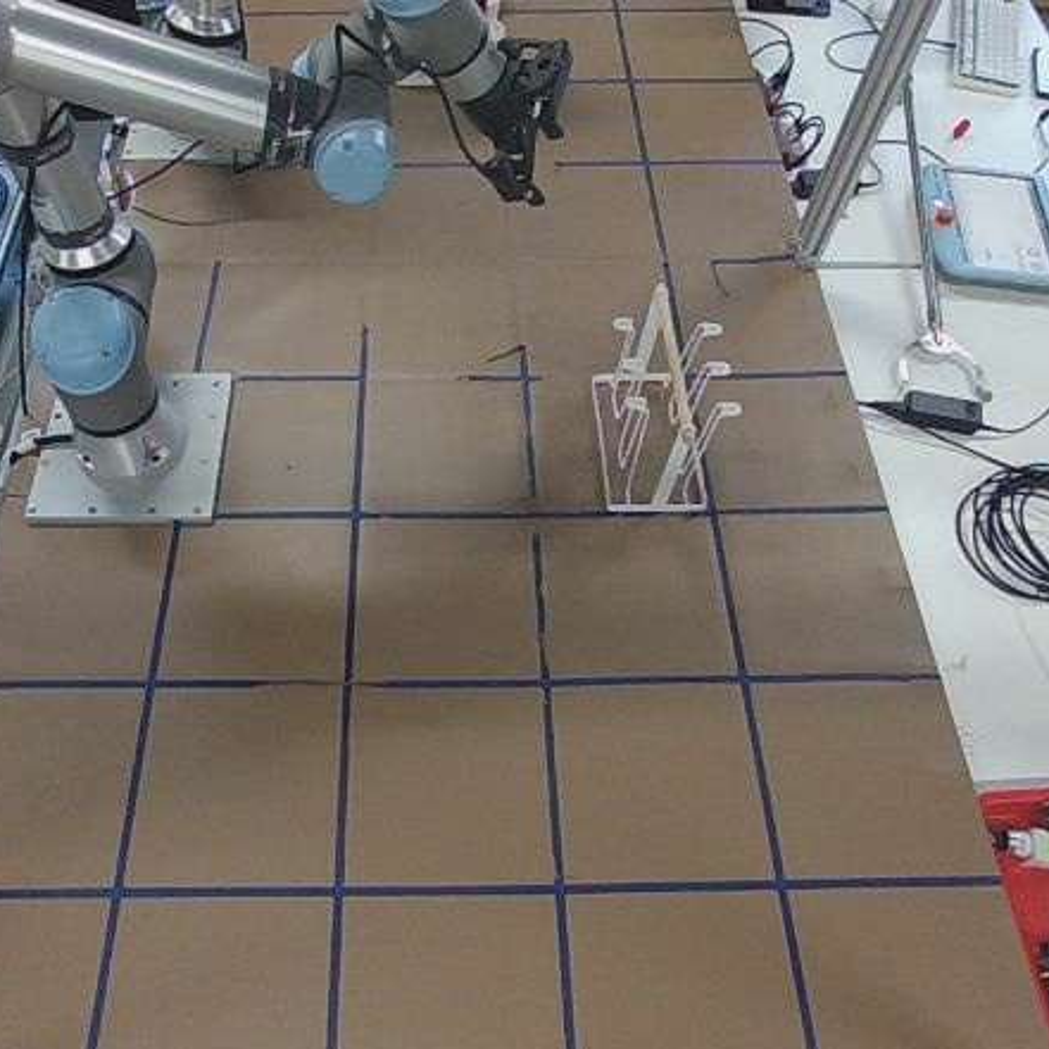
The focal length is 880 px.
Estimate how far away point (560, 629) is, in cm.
109.3
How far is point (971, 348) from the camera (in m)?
1.426
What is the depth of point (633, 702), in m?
1.048
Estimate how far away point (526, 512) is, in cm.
118.1
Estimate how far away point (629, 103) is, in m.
1.621
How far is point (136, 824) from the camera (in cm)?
98.1
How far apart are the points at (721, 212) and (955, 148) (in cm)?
57.8
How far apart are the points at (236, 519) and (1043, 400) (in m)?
1.239
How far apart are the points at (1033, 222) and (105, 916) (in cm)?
179.0
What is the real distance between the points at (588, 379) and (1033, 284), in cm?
79.7
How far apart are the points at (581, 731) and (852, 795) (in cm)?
30.8
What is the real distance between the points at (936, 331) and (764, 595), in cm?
64.0
